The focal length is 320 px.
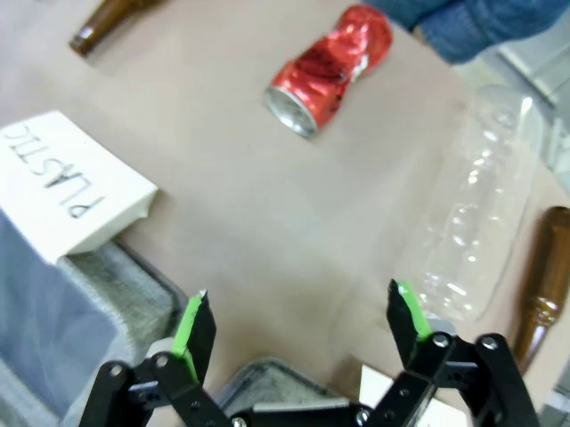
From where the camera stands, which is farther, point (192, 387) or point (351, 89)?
point (351, 89)

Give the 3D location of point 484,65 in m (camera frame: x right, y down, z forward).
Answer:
(0.963, -0.746, 1.237)

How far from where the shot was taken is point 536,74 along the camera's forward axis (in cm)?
119.2

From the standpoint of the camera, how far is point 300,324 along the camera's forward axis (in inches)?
10.05

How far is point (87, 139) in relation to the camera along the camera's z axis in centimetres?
21.4

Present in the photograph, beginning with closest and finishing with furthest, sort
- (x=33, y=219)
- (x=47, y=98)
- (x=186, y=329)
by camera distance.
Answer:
(x=186, y=329) < (x=33, y=219) < (x=47, y=98)

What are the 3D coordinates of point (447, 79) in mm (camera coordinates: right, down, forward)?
(169, -146, 288)

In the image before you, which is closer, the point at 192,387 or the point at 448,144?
the point at 192,387

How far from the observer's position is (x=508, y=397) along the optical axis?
0.065 metres

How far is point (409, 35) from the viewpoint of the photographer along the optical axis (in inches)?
11.39

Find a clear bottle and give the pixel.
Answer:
(472, 230)

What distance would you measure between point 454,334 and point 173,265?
212mm

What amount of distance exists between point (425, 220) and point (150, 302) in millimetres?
234

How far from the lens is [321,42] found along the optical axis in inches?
9.31

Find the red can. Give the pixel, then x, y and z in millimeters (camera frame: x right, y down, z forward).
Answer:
[331,69], at (35, -114, 228)

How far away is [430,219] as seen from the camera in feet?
0.896

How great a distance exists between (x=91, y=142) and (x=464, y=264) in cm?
33.8

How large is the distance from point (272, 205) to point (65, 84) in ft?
0.792

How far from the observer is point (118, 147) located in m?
0.252
